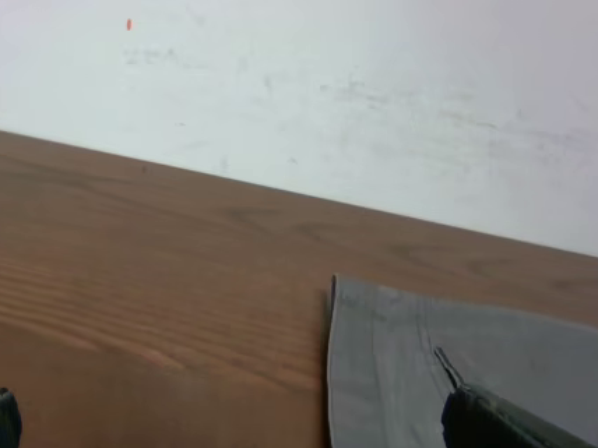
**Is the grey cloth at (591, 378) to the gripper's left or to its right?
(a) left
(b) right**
b

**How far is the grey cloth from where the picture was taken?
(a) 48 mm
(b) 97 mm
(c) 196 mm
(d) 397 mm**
d

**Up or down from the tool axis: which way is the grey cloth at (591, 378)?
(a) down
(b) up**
a

